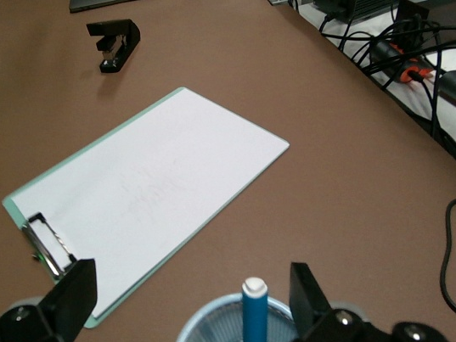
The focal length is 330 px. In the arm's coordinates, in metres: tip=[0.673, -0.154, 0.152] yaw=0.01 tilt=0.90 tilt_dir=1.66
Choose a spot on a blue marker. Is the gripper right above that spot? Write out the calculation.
Blue marker: at (254, 288)
Spot straight below the gripper: (210, 311)
Offset right in the image ≈ 0.029 m
Offset up in the image ≈ 0.004 m
Image right, in the arm's axes = (cos(yaw), sin(yaw)) = (cos(0.01), sin(0.01)) = (1.000, 0.010)
Image up, in the arm's axes = (-sin(yaw), cos(yaw)) = (-0.010, 1.000)
Move = offset right × image right + offset up × image up = 0.029 × (1.000, 0.010) + 0.004 × (-0.010, 1.000) = (0.029, 0.004) m
Target = tip + move = (0.673, -0.154) + (0.029, 0.004) = (0.702, -0.150) m
Length of the move = √(0.029² + 0.004²) = 0.029 m
Lined up (within 0.02 m)? 0.029 ≥ 0.02, so no
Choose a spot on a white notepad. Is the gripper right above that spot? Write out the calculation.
White notepad: at (126, 201)
Spot straight below the gripper: (210, 311)
Offset right in the image ≈ -0.112 m
Offset up in the image ≈ 0.161 m
Image right, in the arm's axes = (cos(yaw), sin(yaw)) = (cos(0.01), sin(0.01)) = (1.000, 0.010)
Image up, in the arm's axes = (-sin(yaw), cos(yaw)) = (-0.010, 1.000)
Move = offset right × image right + offset up × image up = -0.112 × (1.000, 0.010) + 0.161 × (-0.010, 1.000) = (-0.114, 0.160) m
Target = tip + move = (0.673, -0.154) + (-0.114, 0.160) = (0.559, 0.006) m
Length of the move = √((-0.114)² + 0.160²) = 0.196 m
Lined up (within 0.02 m)? 0.196 ≥ 0.02, so no
